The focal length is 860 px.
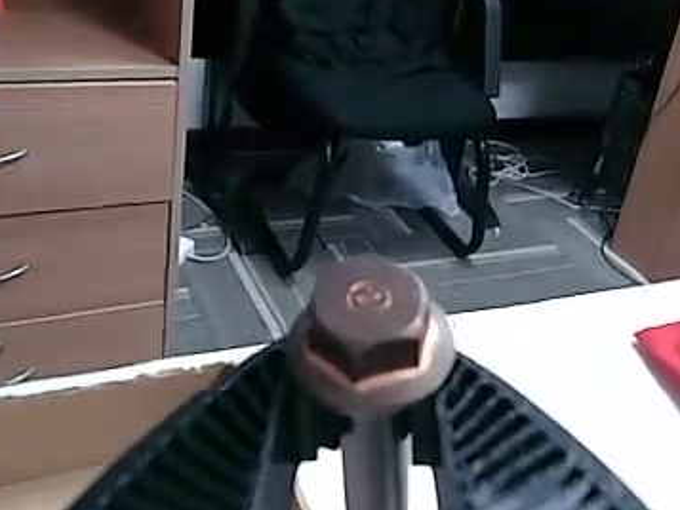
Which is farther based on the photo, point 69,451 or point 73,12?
point 73,12

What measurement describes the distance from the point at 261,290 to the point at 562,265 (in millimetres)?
774

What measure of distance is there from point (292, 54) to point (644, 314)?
1441mm

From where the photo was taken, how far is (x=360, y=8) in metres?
1.965

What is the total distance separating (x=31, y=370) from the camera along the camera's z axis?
4.531 feet

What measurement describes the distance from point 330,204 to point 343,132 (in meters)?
0.504

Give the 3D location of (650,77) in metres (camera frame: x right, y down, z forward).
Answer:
(0.849, -0.487, 2.276)

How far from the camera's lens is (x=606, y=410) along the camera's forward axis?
522 millimetres

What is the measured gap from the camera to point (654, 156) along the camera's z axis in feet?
6.856

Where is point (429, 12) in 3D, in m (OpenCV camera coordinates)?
(0.216, -0.589, 2.048)

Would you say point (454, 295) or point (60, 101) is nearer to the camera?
point (60, 101)

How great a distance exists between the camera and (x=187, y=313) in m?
1.770

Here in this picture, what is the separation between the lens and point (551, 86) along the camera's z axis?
8.997 ft

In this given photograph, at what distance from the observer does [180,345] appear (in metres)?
1.685

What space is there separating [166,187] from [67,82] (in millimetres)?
217

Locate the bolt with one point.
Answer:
(374, 324)

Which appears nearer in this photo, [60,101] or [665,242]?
[60,101]

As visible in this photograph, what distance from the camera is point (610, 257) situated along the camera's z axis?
86.64 inches
